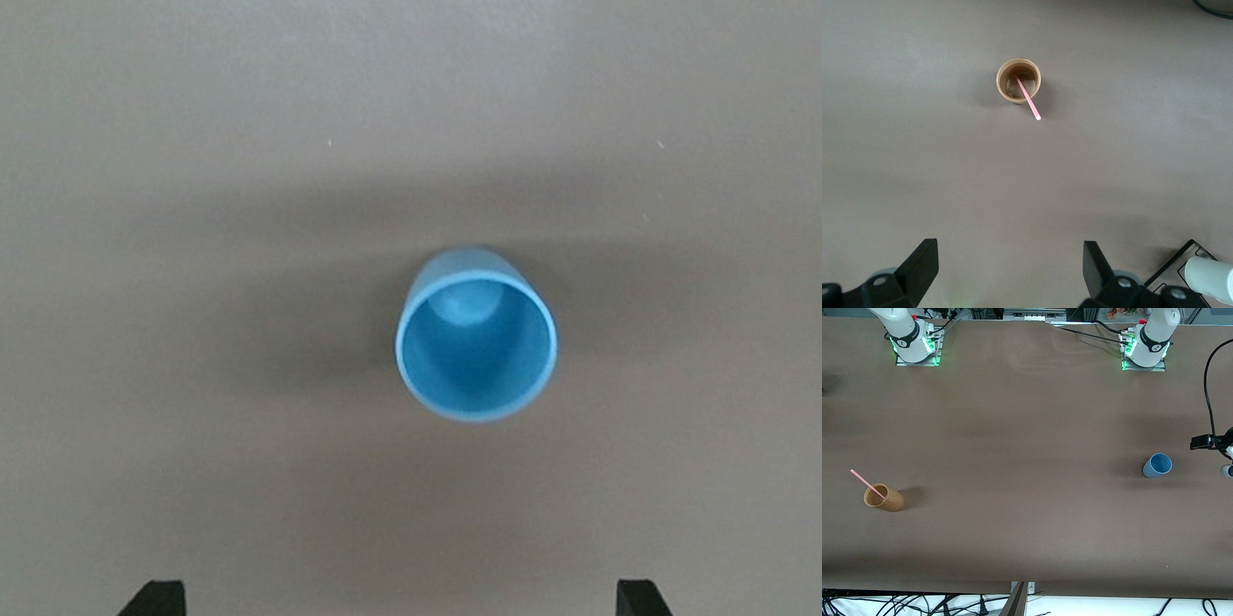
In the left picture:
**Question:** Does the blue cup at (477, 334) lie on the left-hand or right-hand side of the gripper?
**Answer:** right

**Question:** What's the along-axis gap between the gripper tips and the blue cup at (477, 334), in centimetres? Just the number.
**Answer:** 27.3

